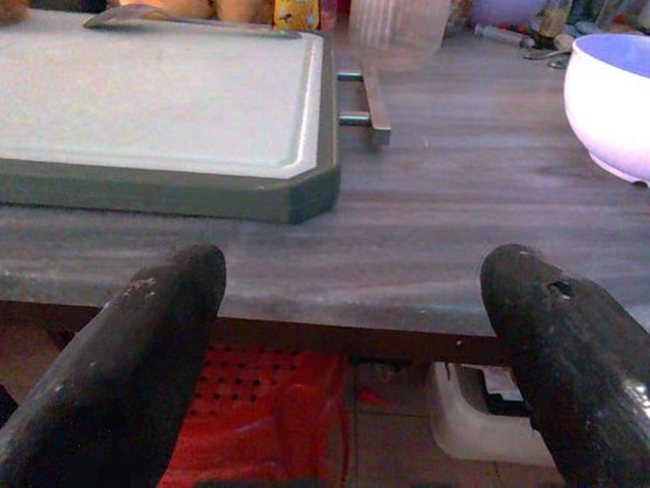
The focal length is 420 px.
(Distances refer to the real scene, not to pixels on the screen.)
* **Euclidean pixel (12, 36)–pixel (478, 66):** 0.41 m
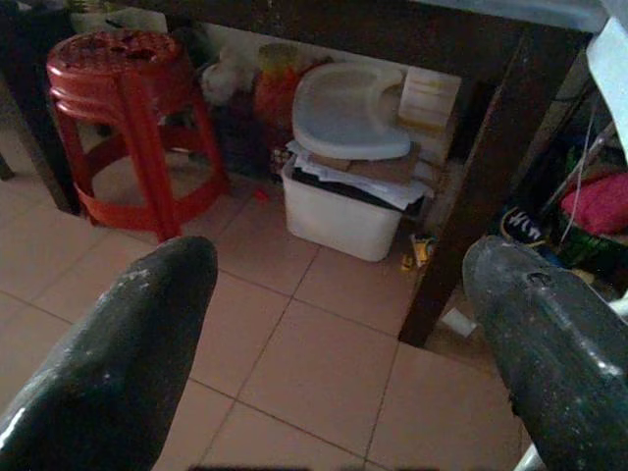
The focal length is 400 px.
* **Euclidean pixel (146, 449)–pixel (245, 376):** 0.79 m
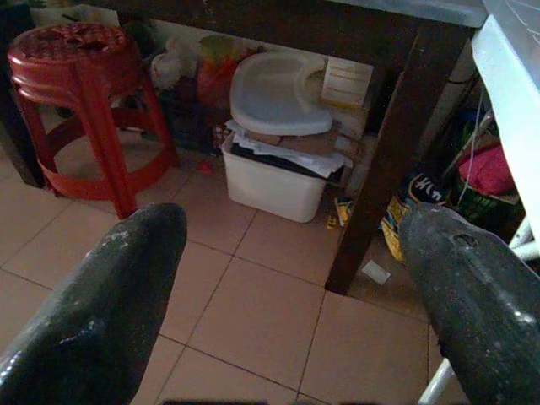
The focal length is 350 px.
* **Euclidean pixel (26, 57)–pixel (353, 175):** 0.80 m
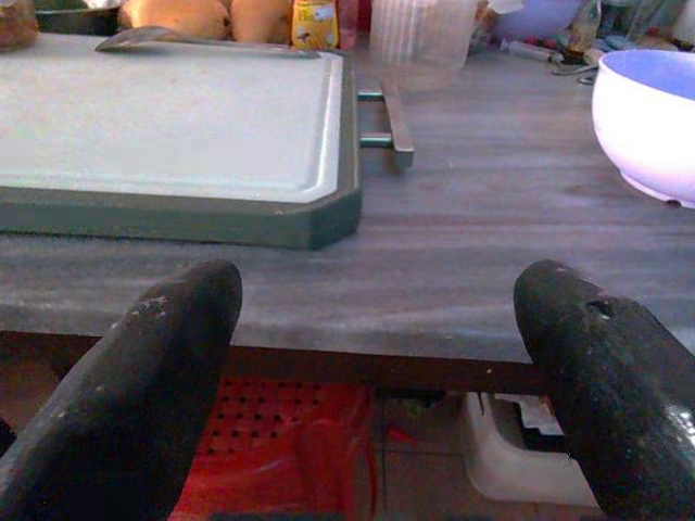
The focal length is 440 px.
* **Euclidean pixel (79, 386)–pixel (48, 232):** 0.16 m
